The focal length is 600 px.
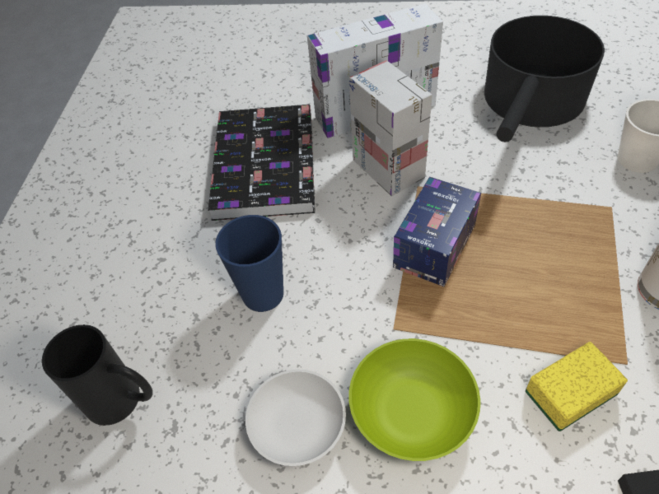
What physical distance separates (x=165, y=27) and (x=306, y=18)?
11.23 inches

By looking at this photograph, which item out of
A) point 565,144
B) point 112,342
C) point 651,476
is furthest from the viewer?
point 565,144

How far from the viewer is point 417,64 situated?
3.043 feet

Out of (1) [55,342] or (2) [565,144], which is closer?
(1) [55,342]

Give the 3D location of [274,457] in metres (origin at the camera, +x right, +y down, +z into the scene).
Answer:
(-0.058, 0.222, 0.634)

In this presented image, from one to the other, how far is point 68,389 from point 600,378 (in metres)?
0.56

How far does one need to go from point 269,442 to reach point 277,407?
0.137 feet

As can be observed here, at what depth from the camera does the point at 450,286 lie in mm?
776

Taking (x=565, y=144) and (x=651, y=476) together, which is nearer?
(x=651, y=476)

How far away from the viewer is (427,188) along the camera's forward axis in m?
0.80

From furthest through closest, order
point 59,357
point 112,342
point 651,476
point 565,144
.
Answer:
point 565,144
point 112,342
point 59,357
point 651,476

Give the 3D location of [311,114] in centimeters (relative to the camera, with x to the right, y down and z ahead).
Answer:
(-3.0, -22.3, 101.2)

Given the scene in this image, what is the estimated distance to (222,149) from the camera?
93.7 centimetres

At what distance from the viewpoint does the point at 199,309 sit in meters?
0.78

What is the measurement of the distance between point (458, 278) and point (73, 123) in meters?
0.71

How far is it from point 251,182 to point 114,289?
0.24 m

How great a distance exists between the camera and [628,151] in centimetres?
86.4

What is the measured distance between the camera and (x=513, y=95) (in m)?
0.93

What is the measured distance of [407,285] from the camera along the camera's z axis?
2.564 feet

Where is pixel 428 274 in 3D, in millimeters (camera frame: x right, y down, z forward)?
(127, 35, 771)

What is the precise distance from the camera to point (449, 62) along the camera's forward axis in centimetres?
107.9

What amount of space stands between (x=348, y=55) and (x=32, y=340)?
0.58m
